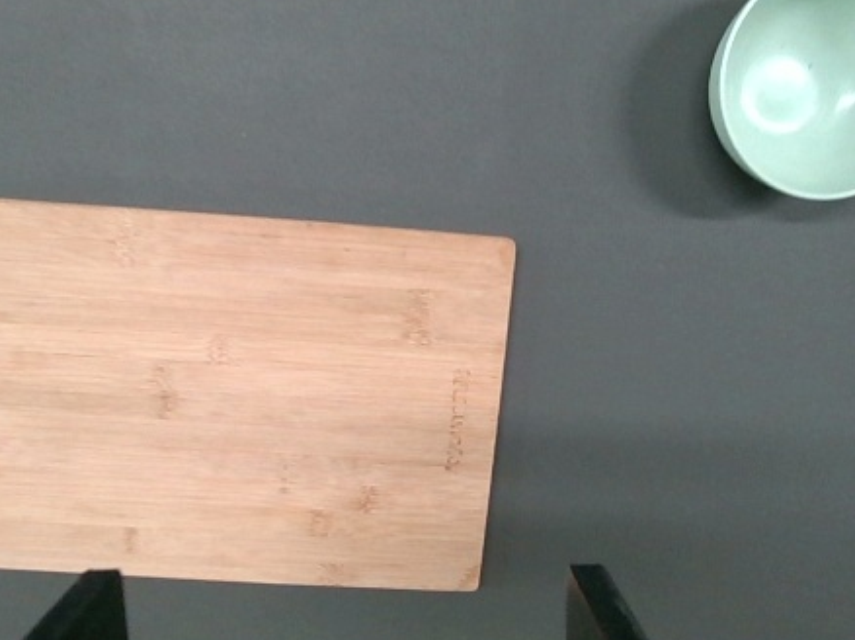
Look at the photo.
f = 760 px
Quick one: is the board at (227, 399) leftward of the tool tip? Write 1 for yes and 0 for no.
1
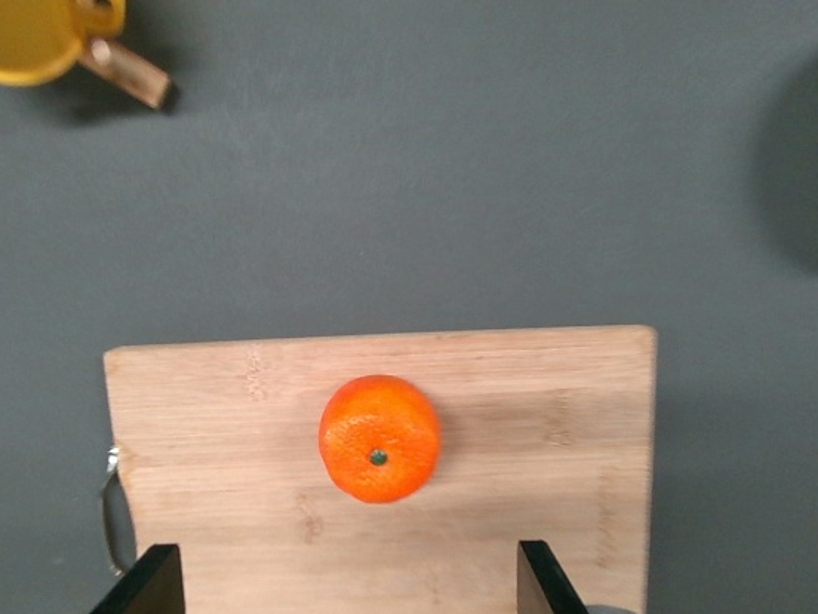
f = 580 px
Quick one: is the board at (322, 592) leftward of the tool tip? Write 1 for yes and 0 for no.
1
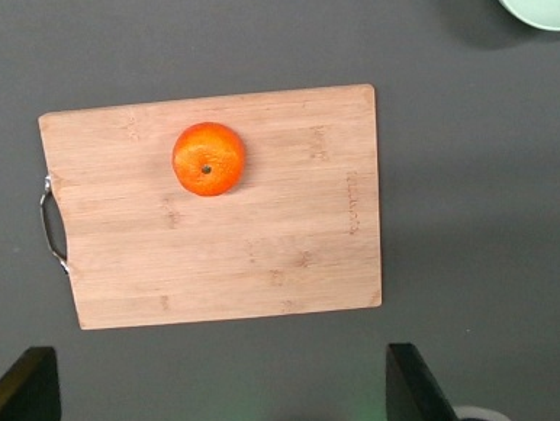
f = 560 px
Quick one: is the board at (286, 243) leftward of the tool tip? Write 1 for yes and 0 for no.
0
